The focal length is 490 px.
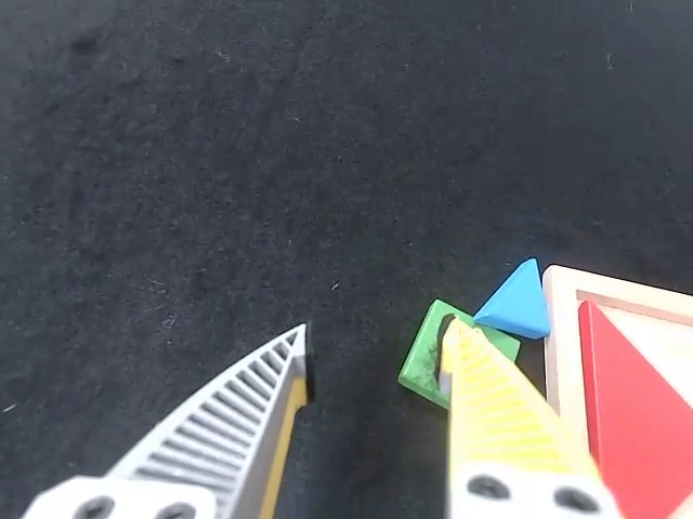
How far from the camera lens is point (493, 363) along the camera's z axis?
11.6 cm

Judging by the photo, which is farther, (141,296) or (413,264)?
(413,264)

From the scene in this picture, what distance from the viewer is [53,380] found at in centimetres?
16.3

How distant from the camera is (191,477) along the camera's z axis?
0.080 metres

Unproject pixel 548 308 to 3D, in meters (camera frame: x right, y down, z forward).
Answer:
(0.085, 0.022, 0.197)

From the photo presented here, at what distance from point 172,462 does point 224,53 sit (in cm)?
21.9

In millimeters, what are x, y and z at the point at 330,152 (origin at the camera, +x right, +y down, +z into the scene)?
(-2, -46, 227)

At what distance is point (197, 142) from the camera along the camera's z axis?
22.0 cm

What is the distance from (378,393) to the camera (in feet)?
0.572

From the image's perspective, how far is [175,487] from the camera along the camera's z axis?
7.3 cm

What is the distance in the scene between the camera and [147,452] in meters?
0.083

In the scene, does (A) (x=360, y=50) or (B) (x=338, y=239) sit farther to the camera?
(A) (x=360, y=50)

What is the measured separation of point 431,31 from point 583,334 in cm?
18.6

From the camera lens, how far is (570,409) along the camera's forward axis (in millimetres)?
172

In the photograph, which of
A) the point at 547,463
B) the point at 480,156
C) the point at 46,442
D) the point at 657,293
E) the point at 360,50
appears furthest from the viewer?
the point at 360,50

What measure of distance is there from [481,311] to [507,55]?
16.8 centimetres

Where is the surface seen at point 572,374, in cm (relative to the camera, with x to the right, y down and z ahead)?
(8.6, 4.4, 17.9)

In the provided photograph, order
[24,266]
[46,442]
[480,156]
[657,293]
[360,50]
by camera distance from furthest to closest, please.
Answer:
[360,50] → [480,156] → [657,293] → [24,266] → [46,442]

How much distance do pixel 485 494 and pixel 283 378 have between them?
0.047 m

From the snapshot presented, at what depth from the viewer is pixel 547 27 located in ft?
0.973

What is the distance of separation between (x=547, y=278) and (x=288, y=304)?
0.108 metres

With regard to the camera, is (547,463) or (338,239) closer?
(547,463)

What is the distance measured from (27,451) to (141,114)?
14.4 centimetres
